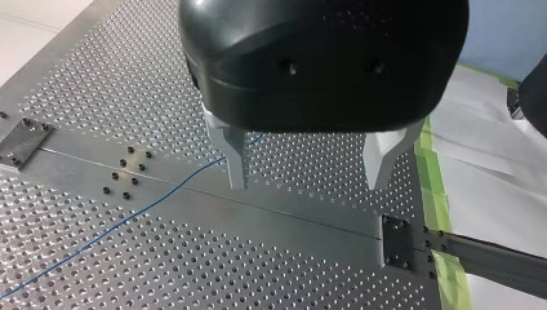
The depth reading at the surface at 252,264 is 57.5 centimetres.
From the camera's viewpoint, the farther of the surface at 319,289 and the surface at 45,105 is the surface at 45,105.
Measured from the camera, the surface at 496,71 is 126.3 centimetres away.
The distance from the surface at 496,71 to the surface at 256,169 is 98.1 centimetres.
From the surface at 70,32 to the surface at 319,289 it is 72.3 centimetres.
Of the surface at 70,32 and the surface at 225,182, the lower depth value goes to the surface at 225,182.
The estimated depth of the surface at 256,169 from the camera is 69.8 centimetres.
